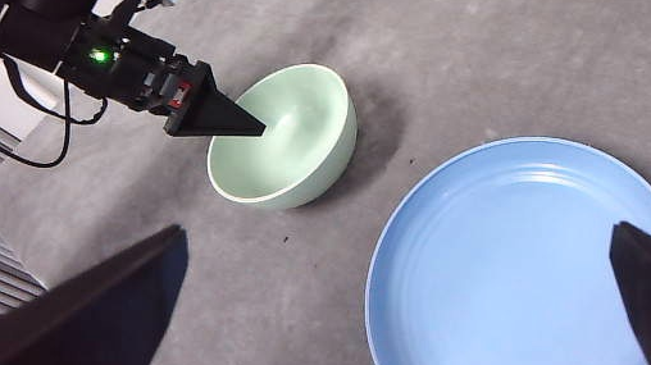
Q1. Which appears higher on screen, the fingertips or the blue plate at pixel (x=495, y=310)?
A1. the fingertips

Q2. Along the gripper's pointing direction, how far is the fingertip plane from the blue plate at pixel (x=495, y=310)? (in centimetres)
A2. approximately 18.9 centimetres

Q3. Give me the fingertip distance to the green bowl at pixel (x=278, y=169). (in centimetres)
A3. approximately 41.8 centimetres

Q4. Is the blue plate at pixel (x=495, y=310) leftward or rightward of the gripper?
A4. right

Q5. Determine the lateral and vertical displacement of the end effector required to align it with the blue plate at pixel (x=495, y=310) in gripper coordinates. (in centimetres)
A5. right 6.0 centimetres, down 18.2 centimetres

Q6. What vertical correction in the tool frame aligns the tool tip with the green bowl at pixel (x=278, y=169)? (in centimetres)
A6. down 17.4 centimetres

